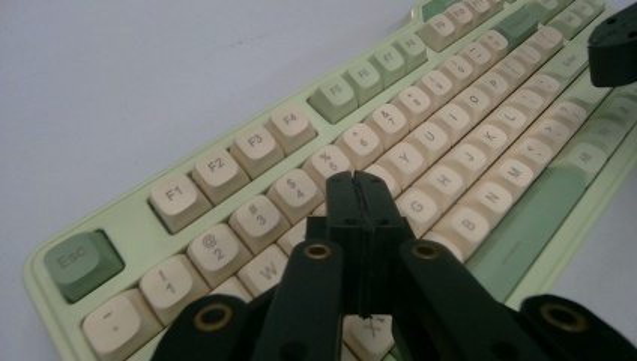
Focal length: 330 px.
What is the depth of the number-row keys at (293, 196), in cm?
13.0
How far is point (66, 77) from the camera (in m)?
0.21
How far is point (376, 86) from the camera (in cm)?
16.5
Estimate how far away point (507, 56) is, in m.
0.19
